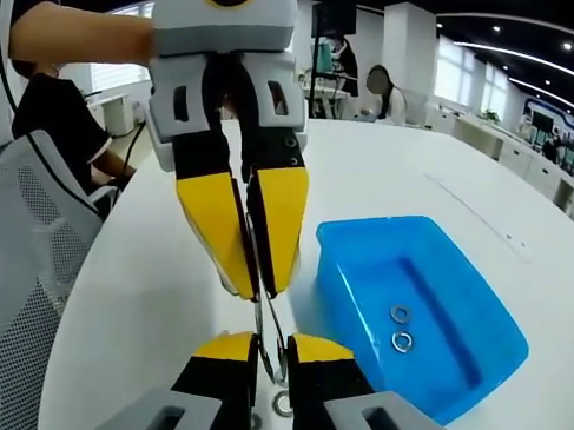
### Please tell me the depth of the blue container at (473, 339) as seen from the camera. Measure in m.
0.14

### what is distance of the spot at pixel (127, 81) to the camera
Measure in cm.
320

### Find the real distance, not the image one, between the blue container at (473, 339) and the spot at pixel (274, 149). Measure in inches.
8

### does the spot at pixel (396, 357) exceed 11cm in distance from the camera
Yes.

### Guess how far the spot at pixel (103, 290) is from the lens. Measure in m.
0.18

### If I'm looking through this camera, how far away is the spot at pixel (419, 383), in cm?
13

